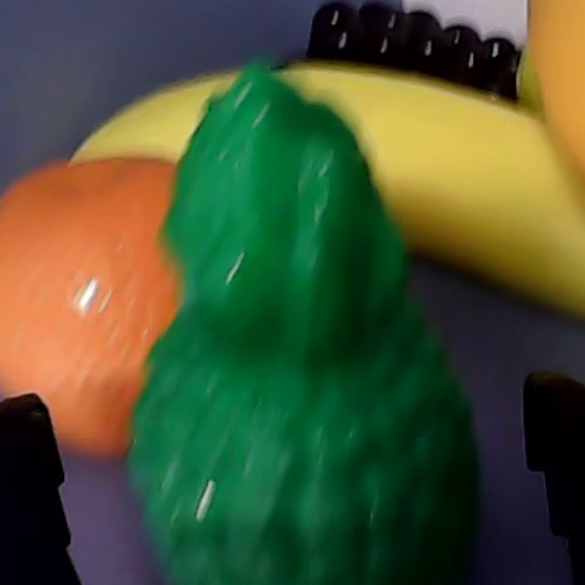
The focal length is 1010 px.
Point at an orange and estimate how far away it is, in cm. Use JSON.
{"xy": [57, 287], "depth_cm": 15.4}
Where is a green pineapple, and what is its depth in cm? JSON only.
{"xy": [303, 369], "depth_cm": 10.5}
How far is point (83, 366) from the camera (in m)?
0.153
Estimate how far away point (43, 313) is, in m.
0.154
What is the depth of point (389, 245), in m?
0.105
